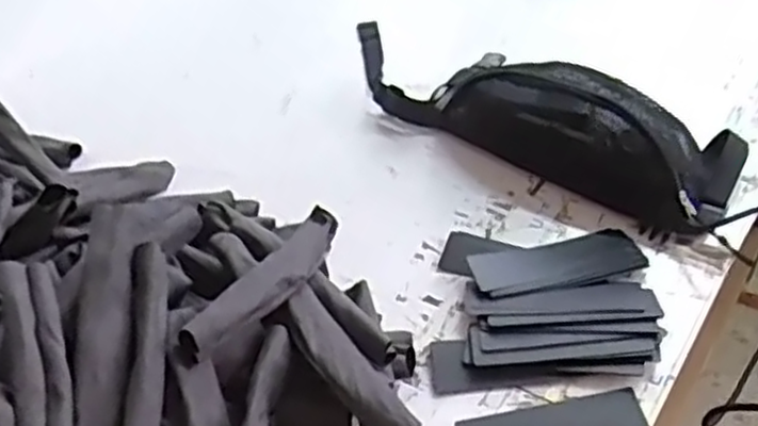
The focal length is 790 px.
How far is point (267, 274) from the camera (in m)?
0.591
